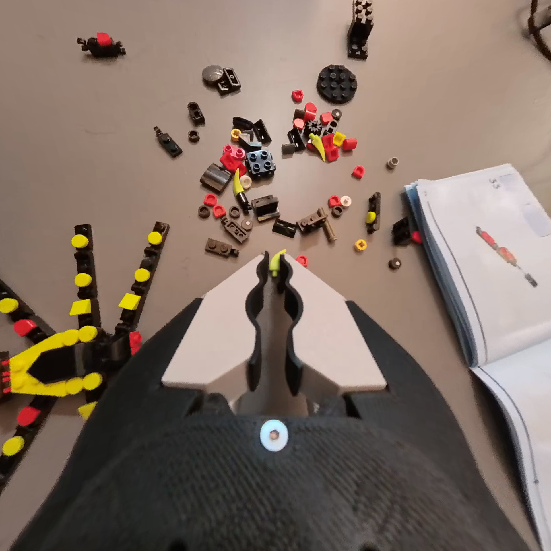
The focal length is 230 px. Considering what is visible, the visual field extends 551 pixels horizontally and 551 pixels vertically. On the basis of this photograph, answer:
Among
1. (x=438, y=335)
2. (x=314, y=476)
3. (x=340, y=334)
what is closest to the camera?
(x=314, y=476)

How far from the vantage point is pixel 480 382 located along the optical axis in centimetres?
15.7

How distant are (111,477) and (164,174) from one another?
164mm

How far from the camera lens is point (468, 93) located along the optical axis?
0.649 feet

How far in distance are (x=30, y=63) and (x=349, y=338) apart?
0.892 ft

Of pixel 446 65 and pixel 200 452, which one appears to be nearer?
pixel 200 452

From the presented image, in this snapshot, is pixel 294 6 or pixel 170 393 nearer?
pixel 170 393

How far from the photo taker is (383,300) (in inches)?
6.33

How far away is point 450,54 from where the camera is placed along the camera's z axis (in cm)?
20.3

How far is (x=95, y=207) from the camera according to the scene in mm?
151

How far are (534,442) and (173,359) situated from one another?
0.700 feet

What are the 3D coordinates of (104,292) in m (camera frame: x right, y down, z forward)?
(-0.106, 0.011, 0.143)

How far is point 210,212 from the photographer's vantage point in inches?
6.19

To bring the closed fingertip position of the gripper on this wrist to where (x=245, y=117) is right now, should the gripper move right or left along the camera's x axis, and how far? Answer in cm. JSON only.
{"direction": "left", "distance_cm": 2.2}

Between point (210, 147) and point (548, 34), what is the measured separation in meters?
0.34

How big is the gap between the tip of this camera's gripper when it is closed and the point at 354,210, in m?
0.07

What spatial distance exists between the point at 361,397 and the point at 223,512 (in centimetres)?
3.9

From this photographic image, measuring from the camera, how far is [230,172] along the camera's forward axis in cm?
16.2

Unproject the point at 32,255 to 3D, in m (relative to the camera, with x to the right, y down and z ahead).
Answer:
(-0.149, -0.012, 0.142)

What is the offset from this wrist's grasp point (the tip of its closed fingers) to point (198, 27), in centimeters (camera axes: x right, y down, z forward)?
(-6.0, -18.0, 2.8)

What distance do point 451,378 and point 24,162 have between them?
316 millimetres

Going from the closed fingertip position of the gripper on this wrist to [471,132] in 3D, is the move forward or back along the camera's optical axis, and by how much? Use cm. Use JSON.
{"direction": "forward", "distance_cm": 3.9}

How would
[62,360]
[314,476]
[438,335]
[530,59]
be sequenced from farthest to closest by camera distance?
[530,59] > [438,335] > [62,360] > [314,476]

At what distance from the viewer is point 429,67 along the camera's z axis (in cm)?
19.8

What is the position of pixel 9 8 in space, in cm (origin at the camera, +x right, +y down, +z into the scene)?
(-19.1, -19.2, 16.6)

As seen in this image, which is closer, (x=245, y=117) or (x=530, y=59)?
(x=245, y=117)

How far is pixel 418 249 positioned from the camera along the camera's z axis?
0.17m
